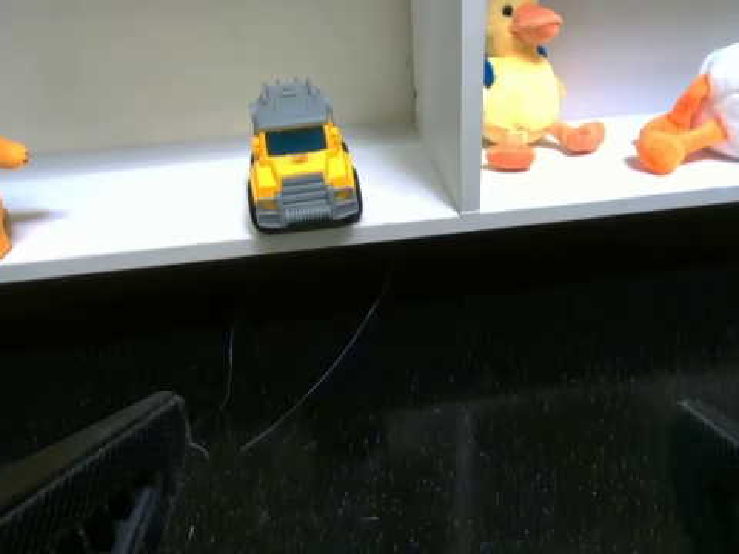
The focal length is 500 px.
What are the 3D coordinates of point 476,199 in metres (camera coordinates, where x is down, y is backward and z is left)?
(-0.046, -0.296, -0.064)

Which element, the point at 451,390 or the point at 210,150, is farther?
the point at 210,150

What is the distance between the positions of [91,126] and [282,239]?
0.250 m

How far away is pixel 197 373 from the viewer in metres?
0.344

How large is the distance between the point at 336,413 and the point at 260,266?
195 millimetres

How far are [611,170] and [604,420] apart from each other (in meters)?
0.165

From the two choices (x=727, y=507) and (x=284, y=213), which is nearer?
(x=727, y=507)

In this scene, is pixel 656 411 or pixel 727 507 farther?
pixel 656 411

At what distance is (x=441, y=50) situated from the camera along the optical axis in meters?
0.300

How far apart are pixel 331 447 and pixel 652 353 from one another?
217 millimetres

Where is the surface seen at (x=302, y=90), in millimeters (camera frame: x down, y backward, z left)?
(-109, -292, 38)

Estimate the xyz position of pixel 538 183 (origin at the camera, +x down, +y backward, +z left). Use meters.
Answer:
(-0.061, -0.320, -0.110)

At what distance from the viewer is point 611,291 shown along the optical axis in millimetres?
382

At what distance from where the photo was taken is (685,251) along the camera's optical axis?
420mm

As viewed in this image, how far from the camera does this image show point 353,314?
0.385 meters

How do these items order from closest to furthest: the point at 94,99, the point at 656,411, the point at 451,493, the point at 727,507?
1. the point at 727,507
2. the point at 451,493
3. the point at 656,411
4. the point at 94,99

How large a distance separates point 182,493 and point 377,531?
106mm

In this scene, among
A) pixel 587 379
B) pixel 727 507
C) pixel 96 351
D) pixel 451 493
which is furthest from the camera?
pixel 96 351

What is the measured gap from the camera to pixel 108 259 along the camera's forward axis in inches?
11.72

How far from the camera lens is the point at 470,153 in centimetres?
27.9

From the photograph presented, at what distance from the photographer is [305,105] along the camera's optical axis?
27.8 cm

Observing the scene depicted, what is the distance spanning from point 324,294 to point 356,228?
0.125m

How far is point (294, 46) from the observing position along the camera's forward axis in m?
0.411
